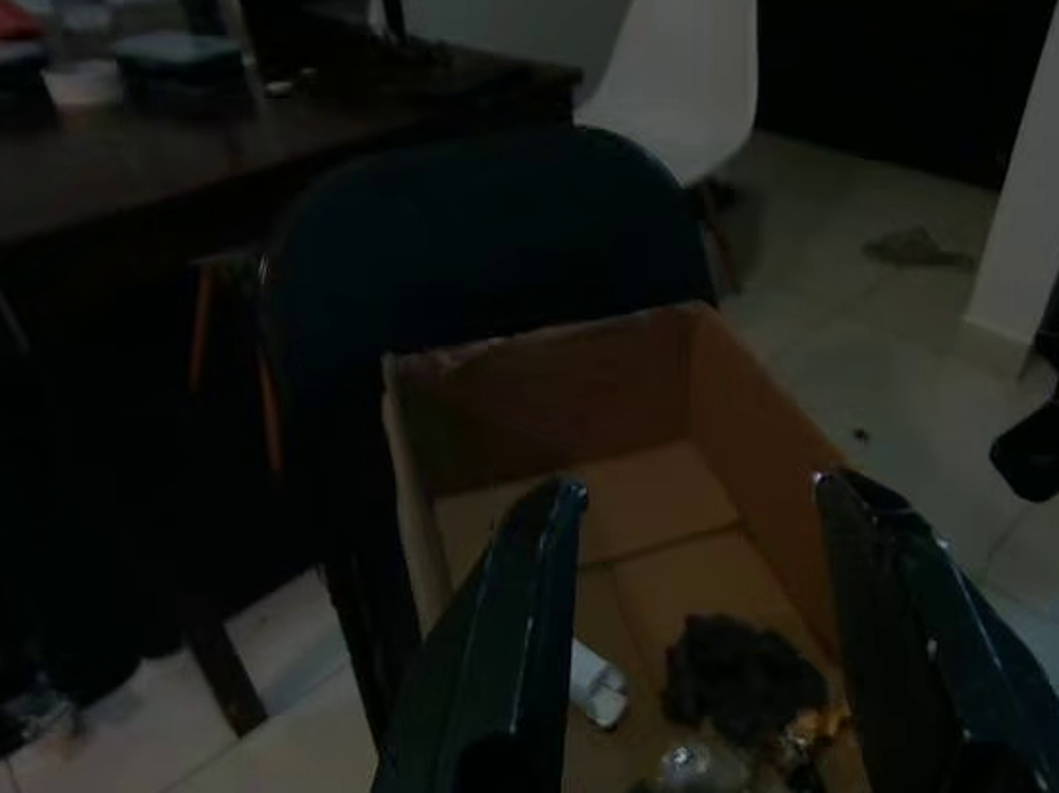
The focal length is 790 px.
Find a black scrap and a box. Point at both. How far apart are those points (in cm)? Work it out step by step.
Black scrap: pixel (739, 676), depth: about 54.0 cm
Box: pixel (697, 458), depth: about 79.5 cm
Offset across the image: about 12.2 cm
Depth offset = 79.5 - 54.0 = 25.5 cm
Distance = sqrt(offset across the image^2 + depth offset^2) = sqrt(12.2^2 + 25.5^2) = 28.3 cm
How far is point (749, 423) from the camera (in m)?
0.678
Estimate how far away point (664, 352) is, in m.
0.753
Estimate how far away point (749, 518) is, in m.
0.708
